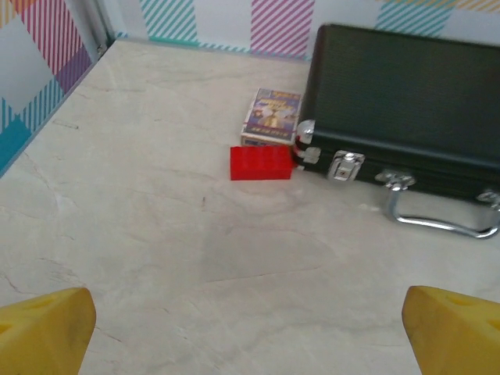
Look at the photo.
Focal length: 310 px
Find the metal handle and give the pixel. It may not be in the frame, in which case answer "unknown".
(437, 223)
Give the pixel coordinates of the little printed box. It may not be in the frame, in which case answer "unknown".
(273, 116)
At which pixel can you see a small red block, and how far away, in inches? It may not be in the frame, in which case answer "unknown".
(259, 163), 12.4 inches
